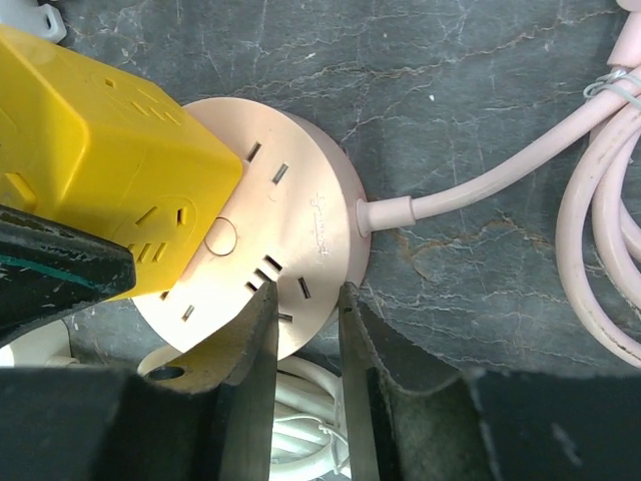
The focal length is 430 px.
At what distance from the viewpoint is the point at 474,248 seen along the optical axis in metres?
0.159

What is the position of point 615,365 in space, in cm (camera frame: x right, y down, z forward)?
(10.1, 4.3, 14.8)

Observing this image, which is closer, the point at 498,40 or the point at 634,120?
the point at 634,120

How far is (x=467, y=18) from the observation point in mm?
151

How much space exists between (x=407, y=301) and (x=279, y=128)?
0.265 ft

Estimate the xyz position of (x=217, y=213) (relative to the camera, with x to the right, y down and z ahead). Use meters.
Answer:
(-0.036, -0.009, 0.152)

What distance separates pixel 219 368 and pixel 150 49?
0.170m

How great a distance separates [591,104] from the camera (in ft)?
0.420

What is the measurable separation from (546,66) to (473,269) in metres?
0.073

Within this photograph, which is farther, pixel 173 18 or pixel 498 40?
pixel 173 18

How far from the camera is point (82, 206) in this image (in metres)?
0.105

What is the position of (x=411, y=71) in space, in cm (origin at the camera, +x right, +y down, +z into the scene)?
(3.3, -6.2, 15.9)

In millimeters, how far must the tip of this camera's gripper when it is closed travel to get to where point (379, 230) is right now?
39

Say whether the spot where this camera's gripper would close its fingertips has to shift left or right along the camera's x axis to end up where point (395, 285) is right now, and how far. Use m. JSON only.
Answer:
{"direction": "right", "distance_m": 0.033}

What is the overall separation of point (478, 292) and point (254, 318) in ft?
0.299

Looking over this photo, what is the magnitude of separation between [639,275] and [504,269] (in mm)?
39

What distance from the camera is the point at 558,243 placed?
14.1 centimetres

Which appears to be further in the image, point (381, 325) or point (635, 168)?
point (635, 168)

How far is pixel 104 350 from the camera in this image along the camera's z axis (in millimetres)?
223

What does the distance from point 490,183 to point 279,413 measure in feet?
0.353

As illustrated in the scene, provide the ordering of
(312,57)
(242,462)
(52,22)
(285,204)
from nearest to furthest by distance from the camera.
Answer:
(242,462) → (285,204) → (312,57) → (52,22)

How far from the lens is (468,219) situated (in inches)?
6.23

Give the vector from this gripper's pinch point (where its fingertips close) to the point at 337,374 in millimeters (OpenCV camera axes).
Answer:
(11, 39, 33)

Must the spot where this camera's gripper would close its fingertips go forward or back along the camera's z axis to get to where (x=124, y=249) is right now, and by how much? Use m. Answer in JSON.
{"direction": "back", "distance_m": 0.033}

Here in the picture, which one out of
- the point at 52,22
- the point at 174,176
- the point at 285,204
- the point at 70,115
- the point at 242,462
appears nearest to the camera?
the point at 242,462

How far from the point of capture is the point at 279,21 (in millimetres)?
173

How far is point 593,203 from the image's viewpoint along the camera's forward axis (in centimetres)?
13.4
